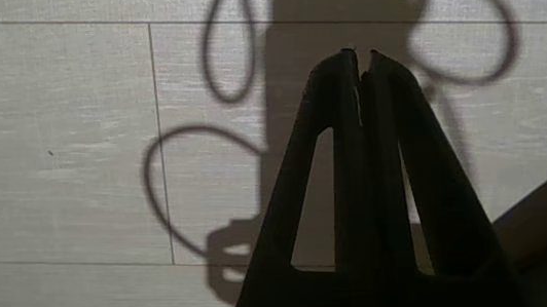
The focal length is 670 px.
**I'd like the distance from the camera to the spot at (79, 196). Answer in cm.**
51.1 centimetres.

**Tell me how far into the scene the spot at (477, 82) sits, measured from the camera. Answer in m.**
0.450 metres.

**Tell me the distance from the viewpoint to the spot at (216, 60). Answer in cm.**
45.2 centimetres.

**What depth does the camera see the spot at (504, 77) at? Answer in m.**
0.448 metres.

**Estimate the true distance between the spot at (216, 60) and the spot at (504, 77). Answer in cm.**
19.6 centimetres.

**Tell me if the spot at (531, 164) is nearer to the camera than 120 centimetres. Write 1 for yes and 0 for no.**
1

